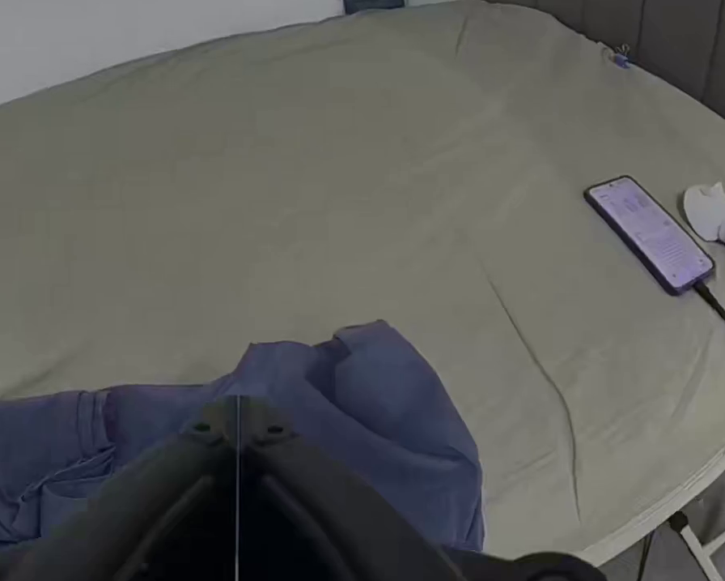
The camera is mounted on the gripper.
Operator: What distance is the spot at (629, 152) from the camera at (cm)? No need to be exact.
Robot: 53 cm
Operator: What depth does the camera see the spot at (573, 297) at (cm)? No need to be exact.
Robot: 40 cm
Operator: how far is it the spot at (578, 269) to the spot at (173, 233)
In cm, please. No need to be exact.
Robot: 42 cm
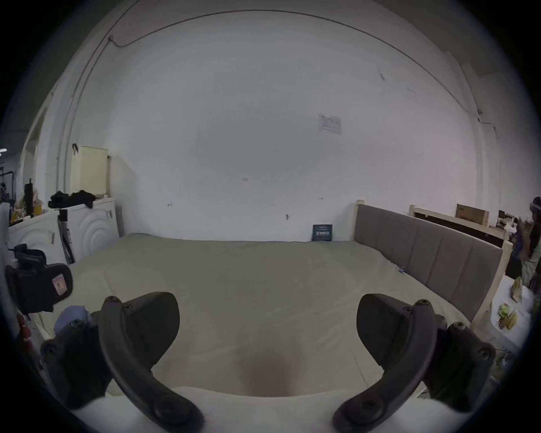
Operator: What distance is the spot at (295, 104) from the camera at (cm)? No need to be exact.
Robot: 108 cm
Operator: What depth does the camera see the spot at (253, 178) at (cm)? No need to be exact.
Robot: 118 cm
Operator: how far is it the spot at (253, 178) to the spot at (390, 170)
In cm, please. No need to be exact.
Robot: 131 cm
